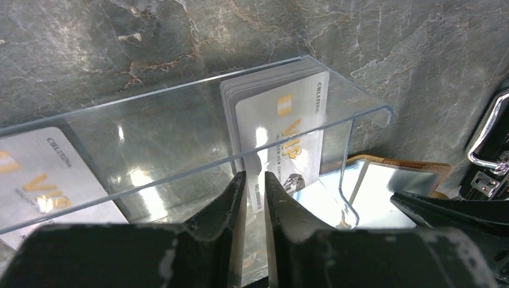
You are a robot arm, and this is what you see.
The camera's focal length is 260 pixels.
### How far should the hand move laterally to line up with the pale credit card located at <283, 112>? A rough figure will do.
right by 17 mm

### How far should the hand move laterally to line up with the metal handle?
Options: left by 268 mm | right by 268 mm
right by 268 mm

### Robot self-check: advance 100 mm in gripper direction; still short of the metal handle?
Options: No | Yes
No

### Looking down the gripper's axis, how far ahead of the tips is the pale credit card located at <283, 112>?
Options: 59 mm | 35 mm | 20 mm | 12 mm
35 mm

